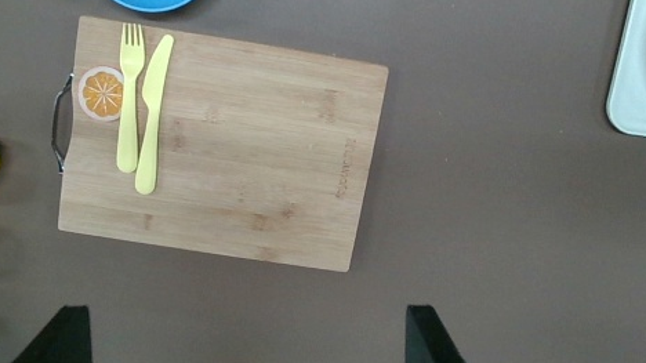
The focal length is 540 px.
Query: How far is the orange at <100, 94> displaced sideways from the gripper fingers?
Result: 0.184 m left
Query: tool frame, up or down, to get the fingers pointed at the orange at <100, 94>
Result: up
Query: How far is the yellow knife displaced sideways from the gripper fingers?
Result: 0.125 m left
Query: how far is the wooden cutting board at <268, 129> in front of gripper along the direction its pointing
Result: 0.418 m
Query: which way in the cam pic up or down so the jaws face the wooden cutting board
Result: up
